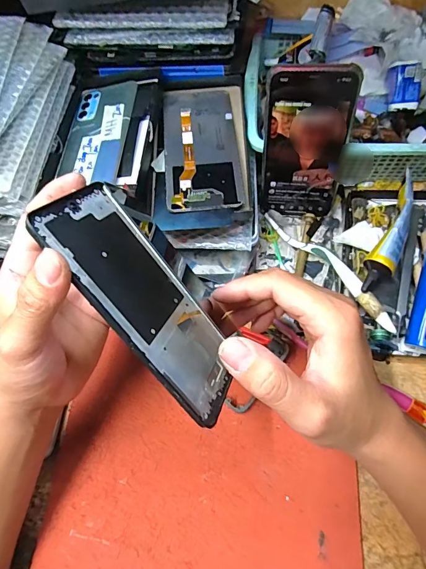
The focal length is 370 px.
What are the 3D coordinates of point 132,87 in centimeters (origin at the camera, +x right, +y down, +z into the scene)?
(-8.5, -20.7, 38.9)

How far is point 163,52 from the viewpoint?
38.7cm

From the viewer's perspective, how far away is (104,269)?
22.1 cm

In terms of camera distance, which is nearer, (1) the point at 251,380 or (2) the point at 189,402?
(1) the point at 251,380

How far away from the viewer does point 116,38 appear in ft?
1.221

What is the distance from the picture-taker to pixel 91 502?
0.308 metres

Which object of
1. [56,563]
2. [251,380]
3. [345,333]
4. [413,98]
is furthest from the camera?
[413,98]

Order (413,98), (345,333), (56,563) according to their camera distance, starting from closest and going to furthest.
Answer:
(345,333)
(56,563)
(413,98)

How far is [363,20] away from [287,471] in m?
0.460

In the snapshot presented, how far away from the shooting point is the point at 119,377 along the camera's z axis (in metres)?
0.352

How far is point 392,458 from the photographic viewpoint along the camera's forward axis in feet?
0.736

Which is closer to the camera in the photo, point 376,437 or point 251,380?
point 251,380

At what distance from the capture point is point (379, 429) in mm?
222

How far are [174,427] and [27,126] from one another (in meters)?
0.296

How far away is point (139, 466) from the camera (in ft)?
1.043

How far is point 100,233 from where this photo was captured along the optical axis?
9.06 inches

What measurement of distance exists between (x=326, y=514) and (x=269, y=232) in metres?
0.264

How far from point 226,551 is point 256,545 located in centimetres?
2.4

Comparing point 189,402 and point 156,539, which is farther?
point 156,539

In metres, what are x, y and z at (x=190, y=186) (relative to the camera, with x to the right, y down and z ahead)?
(-0.021, -0.092, 0.346)

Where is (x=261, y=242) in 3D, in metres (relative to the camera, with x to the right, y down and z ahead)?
(0.053, -0.045, 0.399)

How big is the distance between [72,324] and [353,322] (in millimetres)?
190

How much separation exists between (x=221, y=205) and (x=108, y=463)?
249mm
